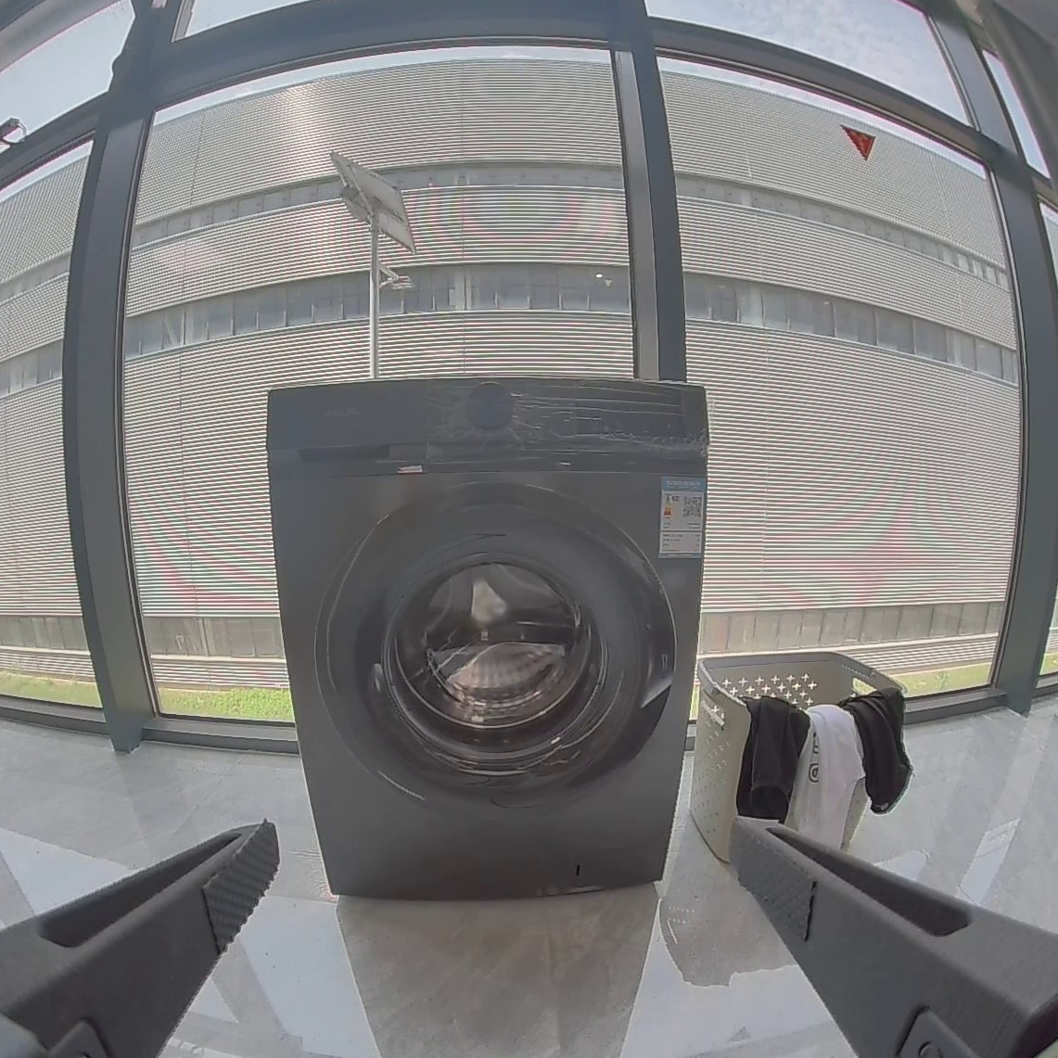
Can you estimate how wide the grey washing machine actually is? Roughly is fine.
around 59cm

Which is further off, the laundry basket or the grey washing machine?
the laundry basket

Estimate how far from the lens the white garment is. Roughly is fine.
around 68cm

